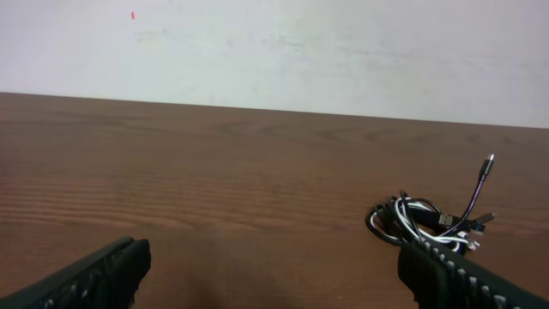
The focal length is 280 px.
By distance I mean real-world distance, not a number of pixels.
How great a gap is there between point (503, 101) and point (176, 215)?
742mm

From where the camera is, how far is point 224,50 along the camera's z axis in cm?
53.7

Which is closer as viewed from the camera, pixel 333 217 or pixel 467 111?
pixel 333 217

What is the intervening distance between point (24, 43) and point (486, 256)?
0.804 m

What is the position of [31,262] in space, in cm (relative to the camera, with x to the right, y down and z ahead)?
(-22.9, 10.0, 25.8)

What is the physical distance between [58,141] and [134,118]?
0.404 ft

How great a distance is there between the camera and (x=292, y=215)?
345 mm

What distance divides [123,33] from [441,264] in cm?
60.4

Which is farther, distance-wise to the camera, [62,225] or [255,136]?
[255,136]

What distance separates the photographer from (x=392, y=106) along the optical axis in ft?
2.057

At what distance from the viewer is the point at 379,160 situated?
479mm

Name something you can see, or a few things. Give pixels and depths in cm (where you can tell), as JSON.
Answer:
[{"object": "cables", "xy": [426, 224]}, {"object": "white wall", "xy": [258, 51], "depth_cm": 54.3}]

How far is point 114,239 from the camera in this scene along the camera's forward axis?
28.8cm

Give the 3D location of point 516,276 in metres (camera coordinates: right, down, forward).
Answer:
(0.262, 0.133, 0.301)

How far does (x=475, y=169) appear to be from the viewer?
48.8 centimetres

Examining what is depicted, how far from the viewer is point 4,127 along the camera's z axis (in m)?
0.447

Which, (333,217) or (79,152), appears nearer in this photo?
(333,217)

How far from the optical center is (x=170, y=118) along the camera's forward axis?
0.534m
